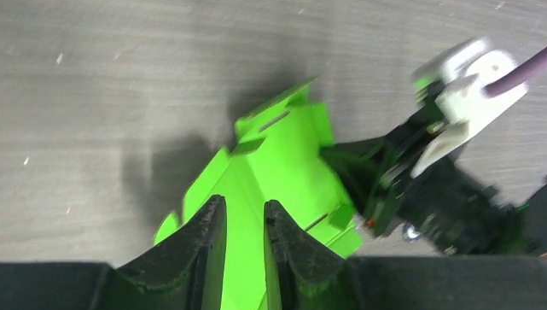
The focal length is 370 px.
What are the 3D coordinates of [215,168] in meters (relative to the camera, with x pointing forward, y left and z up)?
(0.284, 0.045, -0.011)

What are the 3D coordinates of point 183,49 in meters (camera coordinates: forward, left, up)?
(0.278, 0.068, 0.080)

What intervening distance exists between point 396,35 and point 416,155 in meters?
0.189

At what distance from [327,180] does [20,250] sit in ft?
0.894

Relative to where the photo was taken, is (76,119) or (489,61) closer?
(489,61)

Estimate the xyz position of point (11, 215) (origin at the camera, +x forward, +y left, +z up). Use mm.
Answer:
(240, 181, -42)

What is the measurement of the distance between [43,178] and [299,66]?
225 millimetres

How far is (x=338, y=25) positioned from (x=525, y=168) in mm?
429

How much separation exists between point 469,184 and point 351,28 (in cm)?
18.0

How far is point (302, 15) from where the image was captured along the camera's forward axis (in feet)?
1.063

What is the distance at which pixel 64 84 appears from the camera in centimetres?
24.0

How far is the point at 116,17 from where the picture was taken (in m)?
0.248

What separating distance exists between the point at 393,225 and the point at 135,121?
0.212 m

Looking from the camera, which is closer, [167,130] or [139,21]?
[139,21]

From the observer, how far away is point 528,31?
1.656 feet

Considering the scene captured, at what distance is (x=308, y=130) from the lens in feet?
1.157

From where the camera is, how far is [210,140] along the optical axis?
12.03 inches

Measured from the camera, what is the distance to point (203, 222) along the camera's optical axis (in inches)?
4.25

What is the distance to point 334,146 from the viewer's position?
1.144 ft

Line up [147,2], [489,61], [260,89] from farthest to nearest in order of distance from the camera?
[260,89] → [147,2] → [489,61]

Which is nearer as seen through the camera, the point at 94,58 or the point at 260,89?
the point at 94,58

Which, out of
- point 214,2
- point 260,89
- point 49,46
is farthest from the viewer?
point 260,89

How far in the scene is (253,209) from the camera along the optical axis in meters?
0.324
